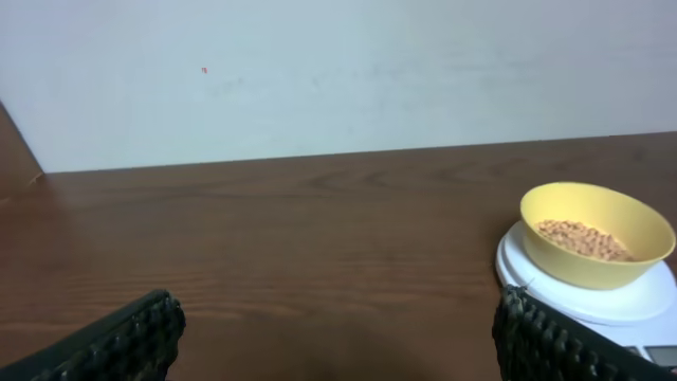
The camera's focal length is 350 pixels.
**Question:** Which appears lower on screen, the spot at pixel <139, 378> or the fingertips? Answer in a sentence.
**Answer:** The spot at pixel <139, 378> is lower in the image.

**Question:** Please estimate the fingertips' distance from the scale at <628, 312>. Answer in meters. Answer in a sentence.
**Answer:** Right now, the scale at <628, 312> is 0.312 m from the gripper tips.

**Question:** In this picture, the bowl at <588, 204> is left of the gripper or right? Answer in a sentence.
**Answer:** To grasp the bowl at <588, 204>, the jaws have to slide right.

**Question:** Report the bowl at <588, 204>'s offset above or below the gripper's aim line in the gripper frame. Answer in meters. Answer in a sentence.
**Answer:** In the end effector's frame, the vertical correction needed to align with the bowl at <588, 204> is 0.096 m down.

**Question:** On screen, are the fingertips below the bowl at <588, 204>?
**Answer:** Yes.

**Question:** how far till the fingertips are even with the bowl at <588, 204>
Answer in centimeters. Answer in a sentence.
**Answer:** To be level with the bowl at <588, 204>, the gripper must still advance 24.2 cm.

